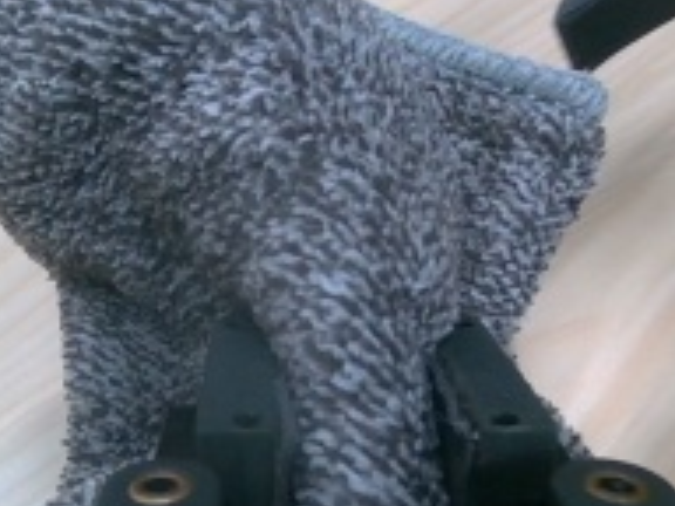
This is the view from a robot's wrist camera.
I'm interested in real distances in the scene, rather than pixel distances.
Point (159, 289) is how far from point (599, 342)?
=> Approximately 0.177m.
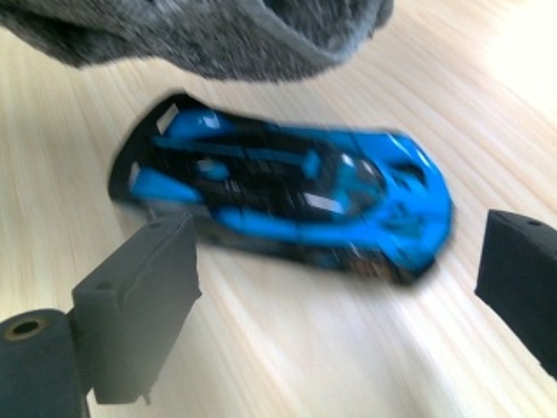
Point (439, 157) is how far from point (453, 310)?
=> Approximately 0.081m.
